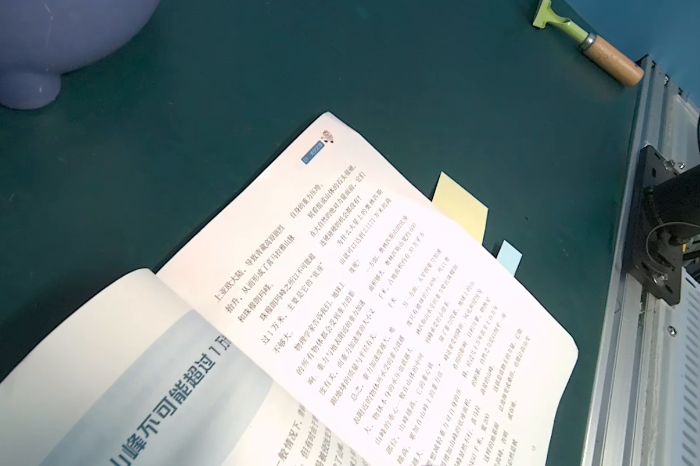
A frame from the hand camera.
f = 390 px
Would the test x < width / 2 evaluate to true for the sticky note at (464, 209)? No.
If the photo is rotated 180 degrees, on which side of the sticky note does the book appear, right or left? Right.
